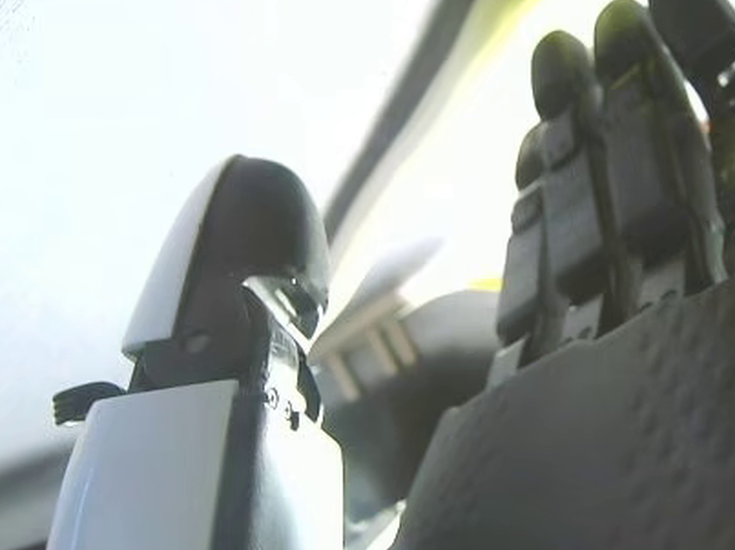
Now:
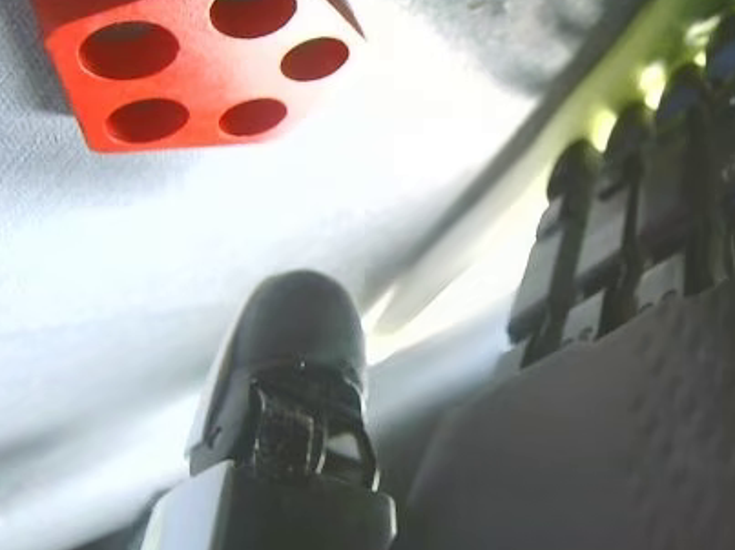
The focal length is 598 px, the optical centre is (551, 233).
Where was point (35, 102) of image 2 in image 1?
out of view
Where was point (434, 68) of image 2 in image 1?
out of view
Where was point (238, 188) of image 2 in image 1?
[77, 13]
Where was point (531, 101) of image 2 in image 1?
out of view
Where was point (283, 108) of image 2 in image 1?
out of view
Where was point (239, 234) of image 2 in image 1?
[100, 92]
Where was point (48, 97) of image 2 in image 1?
out of view
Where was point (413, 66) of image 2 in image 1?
out of view
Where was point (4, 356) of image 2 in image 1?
out of view
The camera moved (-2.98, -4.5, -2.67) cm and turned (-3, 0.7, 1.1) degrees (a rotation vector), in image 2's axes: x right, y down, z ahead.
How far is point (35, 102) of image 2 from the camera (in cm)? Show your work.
Match in image 1: out of view, so can't triangulate
Depth ≈ 10.2 cm
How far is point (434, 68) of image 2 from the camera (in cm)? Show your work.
Match in image 1: out of view, so can't triangulate
Depth ≈ 15.7 cm
